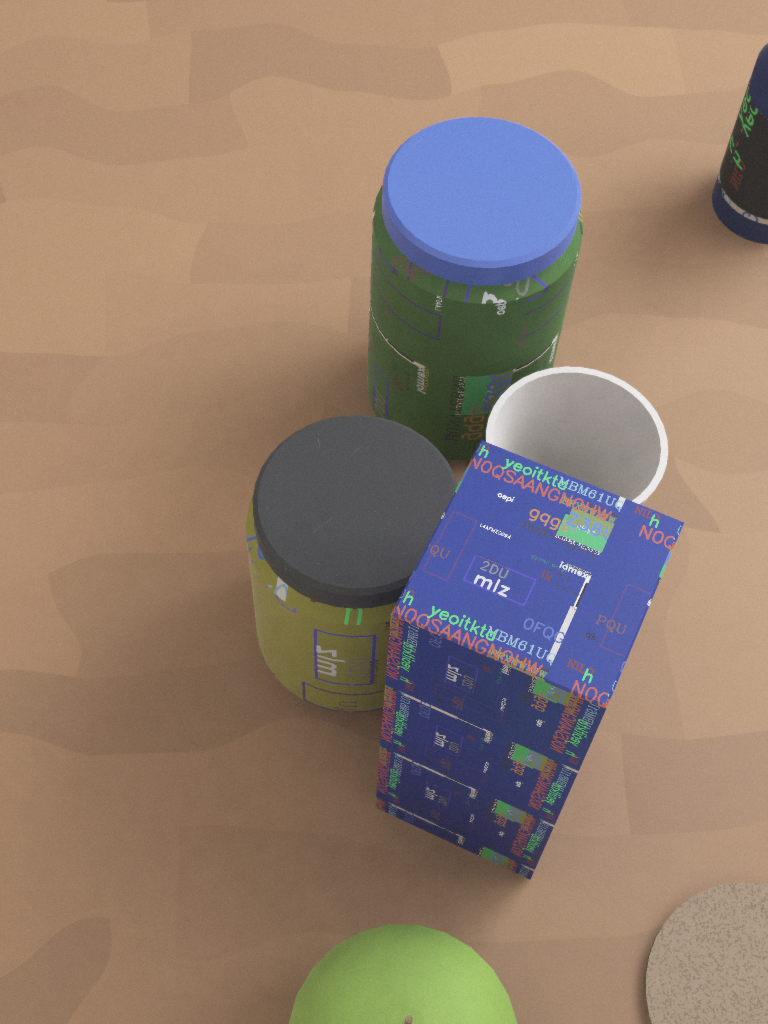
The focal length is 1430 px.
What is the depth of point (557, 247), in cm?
56.9
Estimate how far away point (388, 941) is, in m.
0.507
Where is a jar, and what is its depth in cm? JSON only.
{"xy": [340, 551], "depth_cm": 52.9}
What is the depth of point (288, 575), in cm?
52.8
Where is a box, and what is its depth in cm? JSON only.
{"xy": [511, 652], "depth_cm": 43.0}
